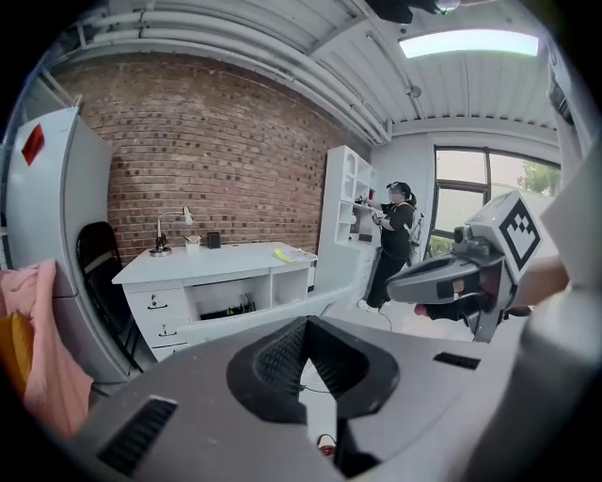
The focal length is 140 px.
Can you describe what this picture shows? A wide-angle view of a room with a white desk against a wall, a tall white shelf, a person in dark clothes standing near a window, and gripper parts in the foreground.
The white desk seen at (211, 265) or the tall white shelf seen at (344, 216): which one is farther away from the camera? Farther: the tall white shelf
Tell me the distance between the camera and pixel (259, 260). (in metres) No need to be exact. Close to 0.9 m.
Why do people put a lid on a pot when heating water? To make it boil faster
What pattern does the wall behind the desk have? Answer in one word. Brick
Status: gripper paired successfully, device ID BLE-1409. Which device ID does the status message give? The device ID is BLE-1409.
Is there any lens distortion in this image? Yes, strong fisheye distortion
